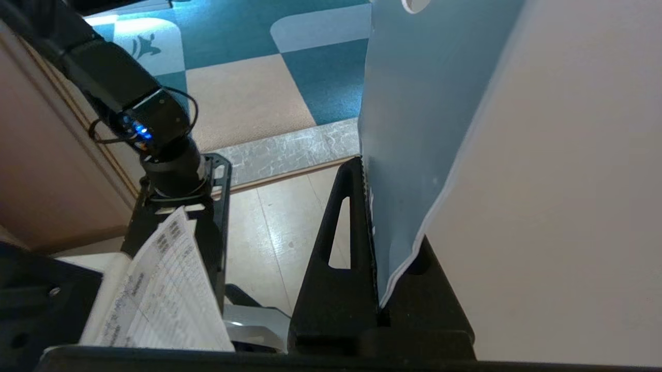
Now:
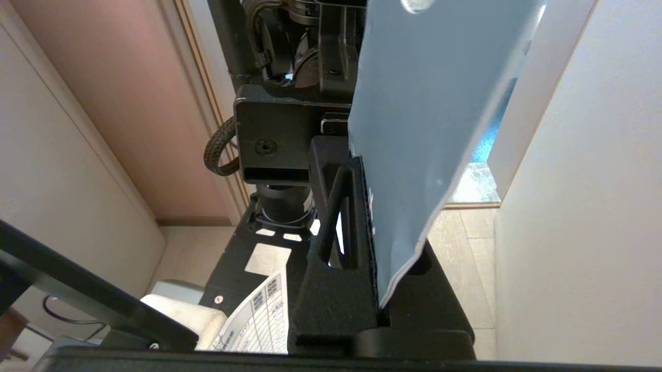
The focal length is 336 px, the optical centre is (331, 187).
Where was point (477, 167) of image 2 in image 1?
hidden
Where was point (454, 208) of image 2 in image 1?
hidden
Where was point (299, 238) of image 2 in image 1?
[202, 207]
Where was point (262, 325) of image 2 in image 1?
[176, 270]
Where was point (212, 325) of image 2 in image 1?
[116, 264]
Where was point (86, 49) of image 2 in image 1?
out of view
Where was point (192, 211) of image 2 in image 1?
[77, 229]
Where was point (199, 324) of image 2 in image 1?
[103, 266]
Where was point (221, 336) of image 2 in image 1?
[129, 276]
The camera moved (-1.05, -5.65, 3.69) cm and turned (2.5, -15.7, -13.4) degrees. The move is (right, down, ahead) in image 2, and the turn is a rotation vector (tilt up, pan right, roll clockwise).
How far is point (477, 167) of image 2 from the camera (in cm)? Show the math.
In image 1: hidden, so can't triangulate
Depth: about 138.2 cm
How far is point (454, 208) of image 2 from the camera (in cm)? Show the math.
In image 1: hidden, so can't triangulate
Depth: about 127.3 cm
